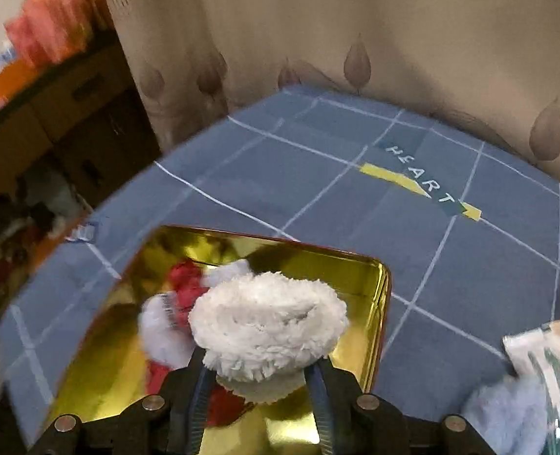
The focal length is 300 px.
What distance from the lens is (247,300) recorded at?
10.5cm

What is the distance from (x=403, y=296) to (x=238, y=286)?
0.144m

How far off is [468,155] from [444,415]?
29.5cm

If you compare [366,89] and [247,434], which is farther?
[366,89]

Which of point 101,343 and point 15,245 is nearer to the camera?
point 101,343

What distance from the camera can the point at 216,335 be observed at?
96 mm

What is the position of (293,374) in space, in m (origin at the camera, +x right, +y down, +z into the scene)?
(0.006, 0.052, 0.098)

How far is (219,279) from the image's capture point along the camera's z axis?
202mm

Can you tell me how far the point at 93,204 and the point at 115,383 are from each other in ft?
2.408

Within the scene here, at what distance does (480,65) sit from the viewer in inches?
10.46

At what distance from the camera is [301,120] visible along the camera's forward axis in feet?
1.296

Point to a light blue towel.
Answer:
(502, 421)

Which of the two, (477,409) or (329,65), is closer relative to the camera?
(477,409)

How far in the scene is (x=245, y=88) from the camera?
1.750ft

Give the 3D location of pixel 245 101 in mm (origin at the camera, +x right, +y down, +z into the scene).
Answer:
(-64, -250, 556)

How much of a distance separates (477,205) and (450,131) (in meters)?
0.140

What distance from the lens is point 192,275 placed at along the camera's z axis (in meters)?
0.207

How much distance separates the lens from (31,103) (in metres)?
0.470
